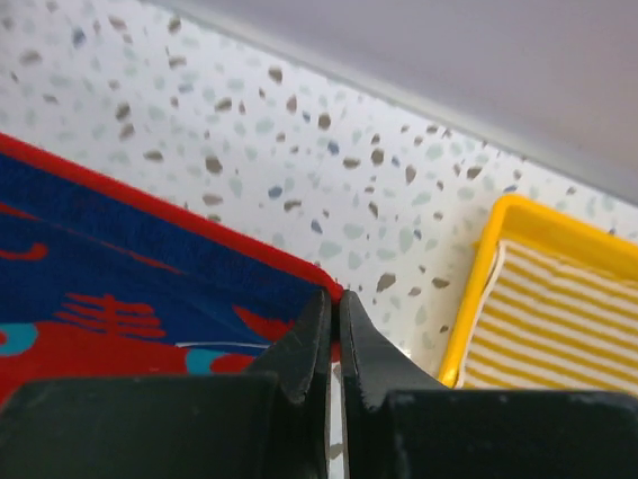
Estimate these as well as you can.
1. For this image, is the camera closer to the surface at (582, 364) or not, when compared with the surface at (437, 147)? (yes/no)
Yes
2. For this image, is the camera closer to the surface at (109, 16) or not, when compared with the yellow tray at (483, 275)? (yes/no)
No
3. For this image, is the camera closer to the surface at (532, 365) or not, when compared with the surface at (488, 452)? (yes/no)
No
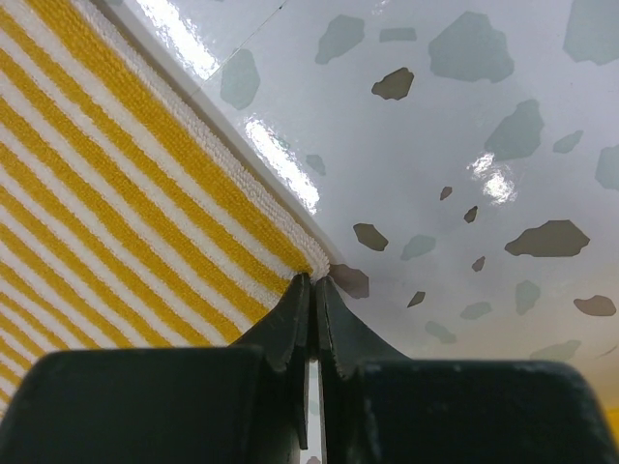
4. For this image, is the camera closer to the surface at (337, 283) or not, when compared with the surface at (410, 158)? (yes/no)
No
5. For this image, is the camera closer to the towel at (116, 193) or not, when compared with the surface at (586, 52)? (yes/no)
No
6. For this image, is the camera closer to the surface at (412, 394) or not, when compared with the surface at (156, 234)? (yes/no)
Yes
